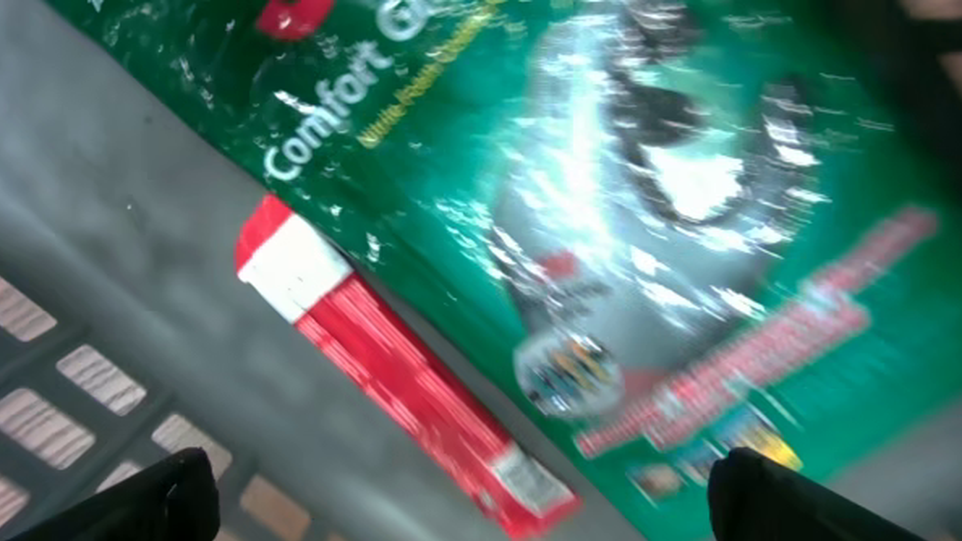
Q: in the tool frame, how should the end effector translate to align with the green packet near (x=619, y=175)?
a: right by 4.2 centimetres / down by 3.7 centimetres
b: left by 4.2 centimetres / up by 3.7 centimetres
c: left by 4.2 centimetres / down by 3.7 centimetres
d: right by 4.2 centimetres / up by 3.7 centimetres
d: right by 4.2 centimetres / up by 3.7 centimetres
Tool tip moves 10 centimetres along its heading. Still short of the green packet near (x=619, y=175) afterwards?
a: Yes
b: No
b: No
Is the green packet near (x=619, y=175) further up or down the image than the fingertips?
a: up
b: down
a: up
